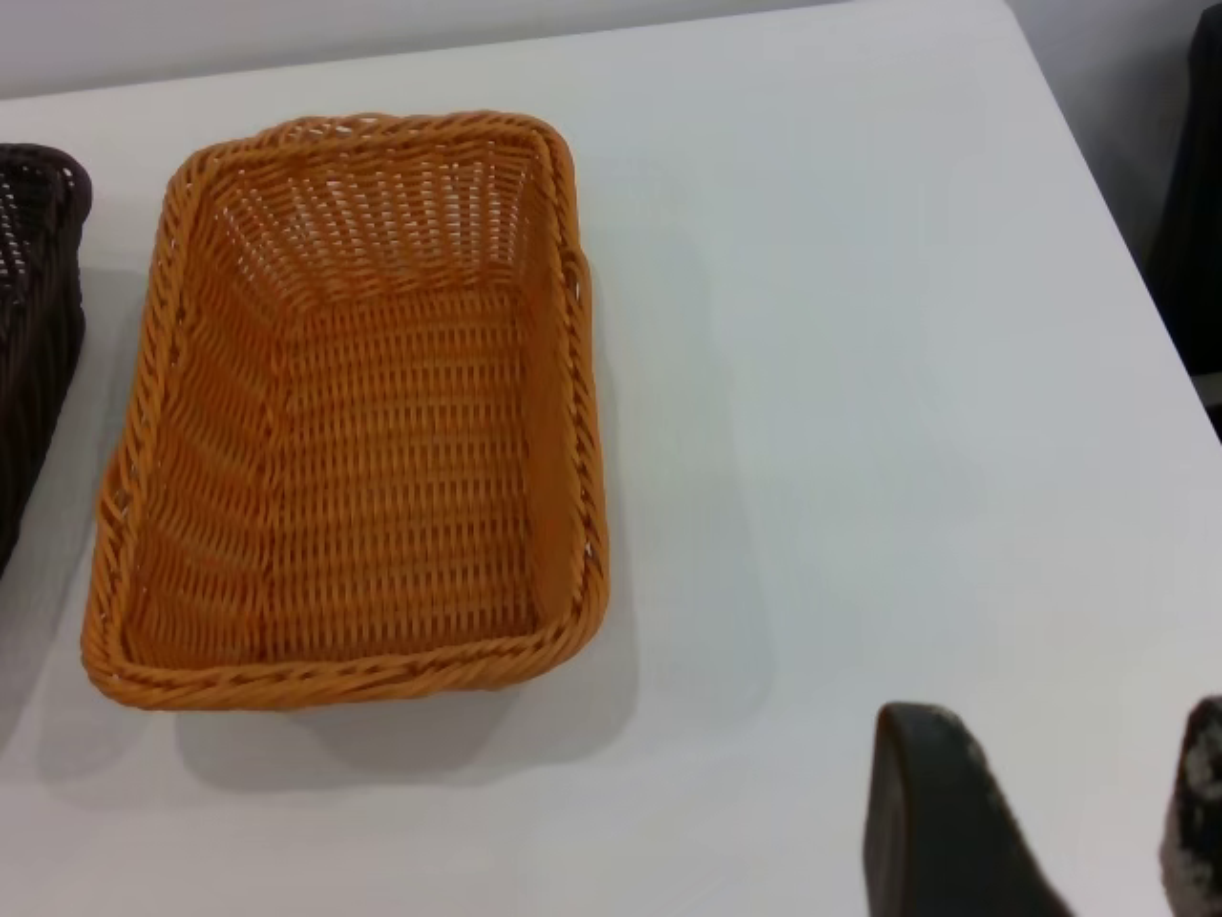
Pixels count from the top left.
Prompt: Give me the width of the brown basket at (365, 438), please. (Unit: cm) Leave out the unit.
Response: 19.3

